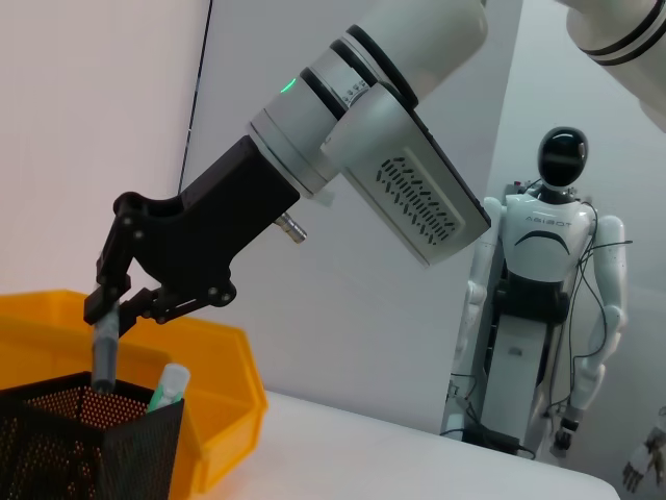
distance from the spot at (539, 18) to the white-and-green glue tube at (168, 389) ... 2695 mm
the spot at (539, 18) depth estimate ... 2643 mm
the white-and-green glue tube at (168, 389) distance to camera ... 355 mm
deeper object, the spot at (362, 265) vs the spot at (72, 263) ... the spot at (362, 265)
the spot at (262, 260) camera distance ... 839 mm
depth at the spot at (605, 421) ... 2598 mm
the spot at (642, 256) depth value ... 2572 mm
